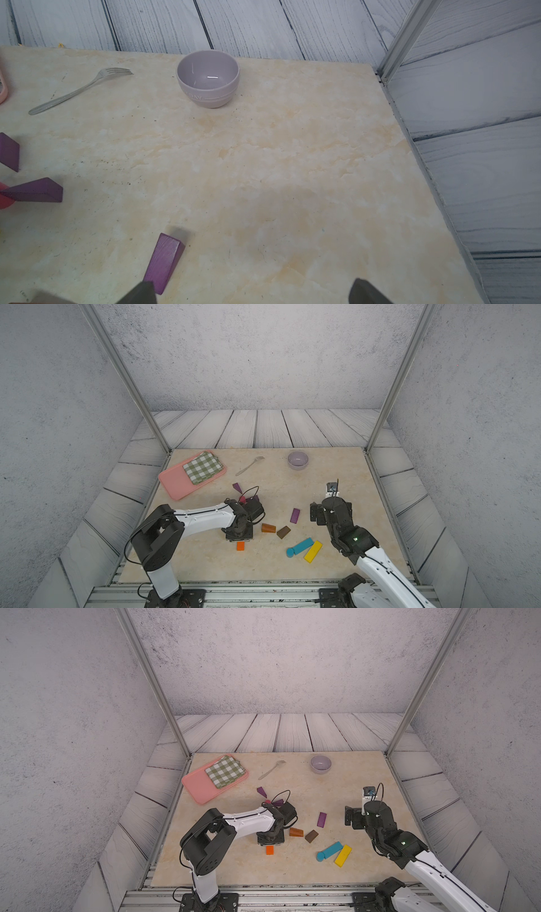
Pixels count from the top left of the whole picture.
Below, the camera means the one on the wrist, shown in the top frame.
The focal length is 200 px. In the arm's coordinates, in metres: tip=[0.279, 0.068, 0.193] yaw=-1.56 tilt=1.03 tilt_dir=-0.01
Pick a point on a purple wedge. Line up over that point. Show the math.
Purple wedge: at (34, 191)
Going straight down, the gripper lands at: (249, 300)
Error right in the image: about -0.294 m
Error up in the image: about 0.114 m
Image right, in the arm's axes = (cos(yaw), sin(yaw)) = (cos(-1.56), sin(-1.56)) = (0.011, -1.000)
Image up, in the arm's axes = (-sin(yaw), cos(yaw)) = (1.000, 0.011)
Move = error right * image right + error up * image up = -0.294 * (0.011, -1.000) + 0.114 * (1.000, 0.011) = (0.111, 0.295) m
New position = tip + move = (0.279, 0.068) + (0.111, 0.295) = (0.390, 0.363) m
Distance to move = sqrt(0.111^2 + 0.295^2) = 0.315 m
Lined up to begin with (within 0.02 m)? 0.315 >= 0.02, so no
